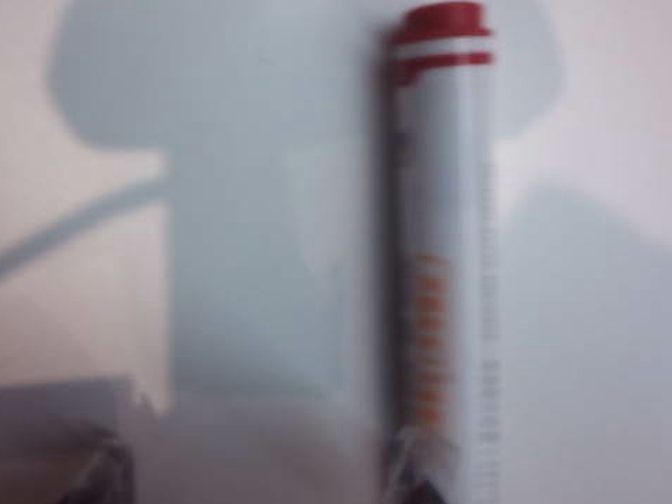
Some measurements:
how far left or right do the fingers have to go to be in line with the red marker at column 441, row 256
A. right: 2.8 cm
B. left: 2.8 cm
A
